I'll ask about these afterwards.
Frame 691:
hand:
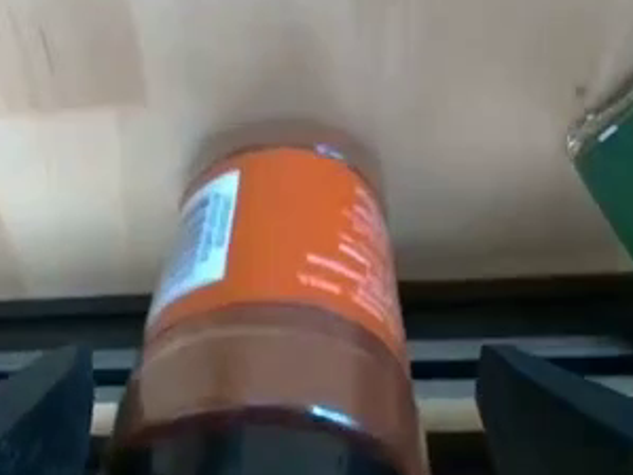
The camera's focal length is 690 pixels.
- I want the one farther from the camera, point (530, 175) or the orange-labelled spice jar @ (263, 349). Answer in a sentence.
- Of point (530, 175) and the orange-labelled spice jar @ (263, 349), the more remote from the camera is point (530, 175).
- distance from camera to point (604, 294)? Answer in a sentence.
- Seen from the camera, point (604, 294) lies at a depth of 0.166 metres.
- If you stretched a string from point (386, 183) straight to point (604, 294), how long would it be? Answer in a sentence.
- The distance separating point (386, 183) and point (604, 294) is roughly 0.057 metres.
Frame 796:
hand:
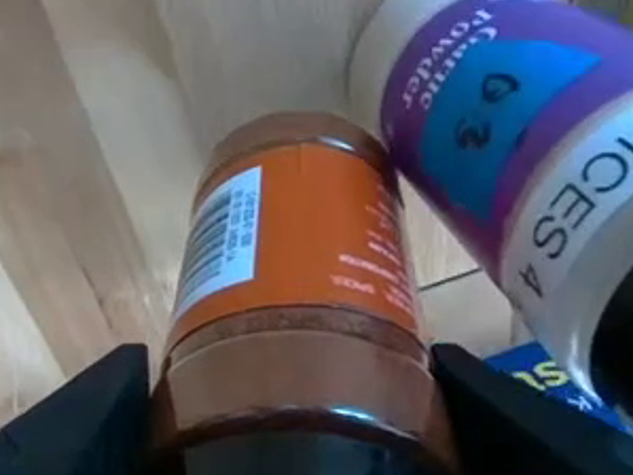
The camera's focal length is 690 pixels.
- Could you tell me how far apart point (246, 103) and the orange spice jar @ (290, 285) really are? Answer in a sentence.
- Point (246, 103) and the orange spice jar @ (290, 285) are 0.120 metres apart.
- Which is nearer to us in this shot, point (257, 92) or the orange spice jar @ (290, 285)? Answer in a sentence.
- Between point (257, 92) and the orange spice jar @ (290, 285), the one that comes first in depth is the orange spice jar @ (290, 285).
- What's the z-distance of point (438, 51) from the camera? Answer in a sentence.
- In this image, the depth of point (438, 51) is roughly 0.161 metres.
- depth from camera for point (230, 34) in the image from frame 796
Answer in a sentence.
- The depth of point (230, 34) in the image from frame 796 is 0.193 metres.
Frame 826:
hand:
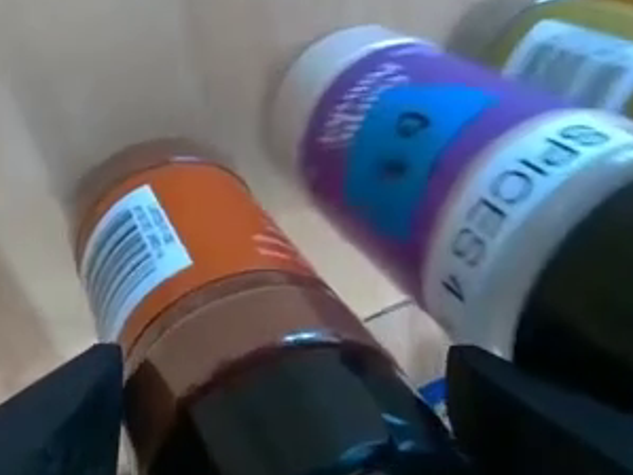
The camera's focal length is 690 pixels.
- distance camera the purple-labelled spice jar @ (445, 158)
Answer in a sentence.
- The image puts the purple-labelled spice jar @ (445, 158) at a depth of 0.133 metres.
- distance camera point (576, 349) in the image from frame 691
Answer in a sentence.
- Point (576, 349) in the image from frame 691 sits 0.159 metres from the camera.
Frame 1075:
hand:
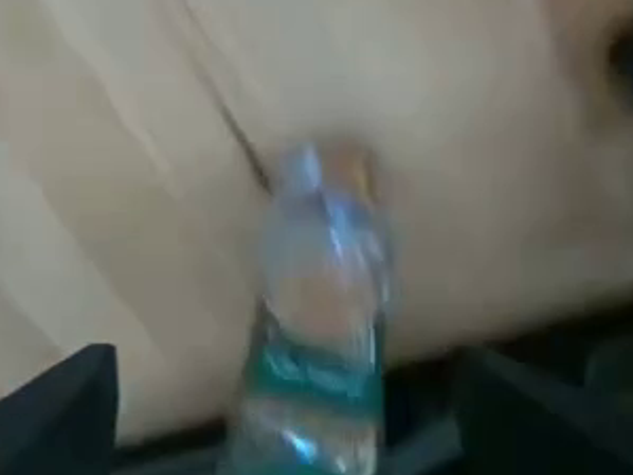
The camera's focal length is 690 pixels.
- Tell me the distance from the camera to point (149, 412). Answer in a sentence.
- From where the picture was taken, point (149, 412) is about 0.305 metres away.
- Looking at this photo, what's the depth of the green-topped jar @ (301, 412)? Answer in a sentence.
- The image puts the green-topped jar @ (301, 412) at a depth of 0.187 metres.
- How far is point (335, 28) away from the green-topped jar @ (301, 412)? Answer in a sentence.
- The vector from point (335, 28) to the green-topped jar @ (301, 412) has a length of 0.112 metres.
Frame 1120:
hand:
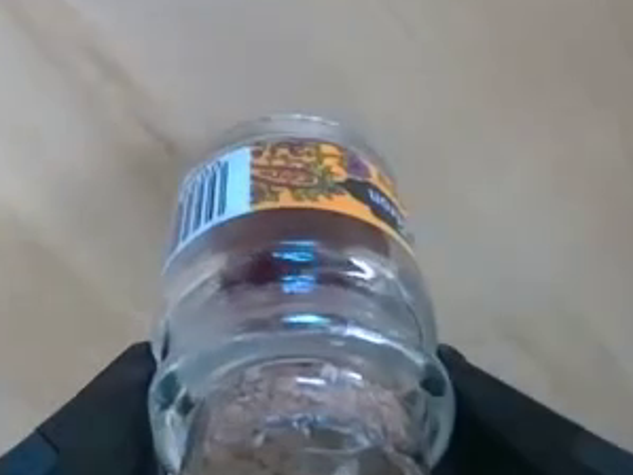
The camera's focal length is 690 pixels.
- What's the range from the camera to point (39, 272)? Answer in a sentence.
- Along the camera's viewing axis, point (39, 272) is 0.159 metres out.
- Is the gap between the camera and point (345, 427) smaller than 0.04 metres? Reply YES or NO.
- NO.
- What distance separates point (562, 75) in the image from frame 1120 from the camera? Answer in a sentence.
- The distance between the lens and point (562, 75) in the image from frame 1120 is 0.129 metres.
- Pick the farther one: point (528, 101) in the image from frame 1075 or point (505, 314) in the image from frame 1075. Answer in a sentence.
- Given point (528, 101) in the image from frame 1075 and point (505, 314) in the image from frame 1075, the farther one from the lens is point (505, 314) in the image from frame 1075.
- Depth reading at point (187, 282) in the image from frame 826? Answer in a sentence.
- From where the picture was taken, point (187, 282) in the image from frame 826 is about 0.120 metres away.
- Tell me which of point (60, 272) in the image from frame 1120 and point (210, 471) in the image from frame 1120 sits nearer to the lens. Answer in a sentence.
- Of the two, point (60, 272) in the image from frame 1120 and point (210, 471) in the image from frame 1120, the one nearest the camera is point (210, 471) in the image from frame 1120.
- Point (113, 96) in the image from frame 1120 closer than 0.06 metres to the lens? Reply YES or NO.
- NO.
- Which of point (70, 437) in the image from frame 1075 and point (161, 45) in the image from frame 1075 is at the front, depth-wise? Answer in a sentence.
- Between point (70, 437) in the image from frame 1075 and point (161, 45) in the image from frame 1075, the one closer to the camera is point (70, 437) in the image from frame 1075.
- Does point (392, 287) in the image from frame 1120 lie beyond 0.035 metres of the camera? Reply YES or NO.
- YES.
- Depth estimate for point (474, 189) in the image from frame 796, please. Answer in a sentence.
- The camera depth at point (474, 189) in the image from frame 796 is 0.142 metres.
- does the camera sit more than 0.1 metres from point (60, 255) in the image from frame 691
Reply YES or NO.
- YES.
